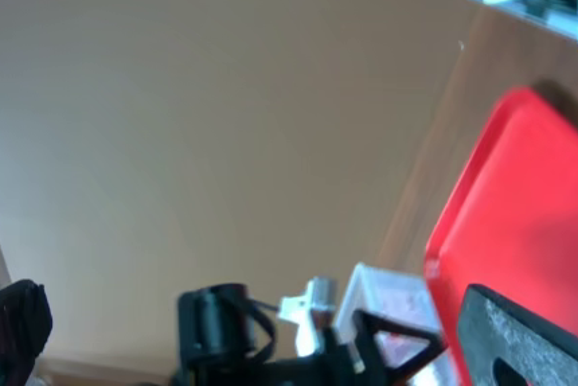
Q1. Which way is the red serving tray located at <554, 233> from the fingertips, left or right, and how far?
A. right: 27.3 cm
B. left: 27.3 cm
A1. A

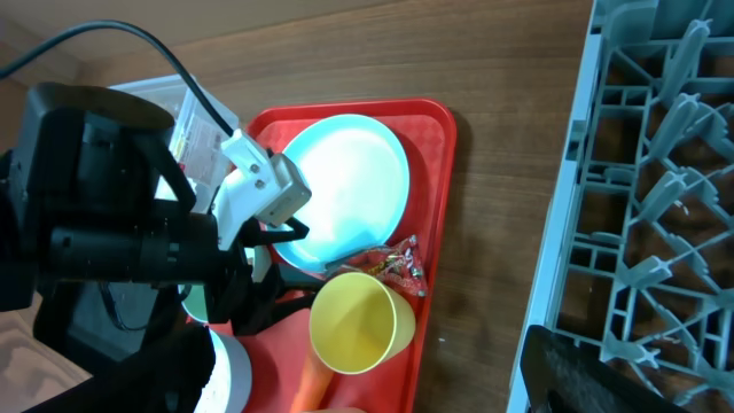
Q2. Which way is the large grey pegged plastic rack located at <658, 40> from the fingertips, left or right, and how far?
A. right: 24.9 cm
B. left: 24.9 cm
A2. A

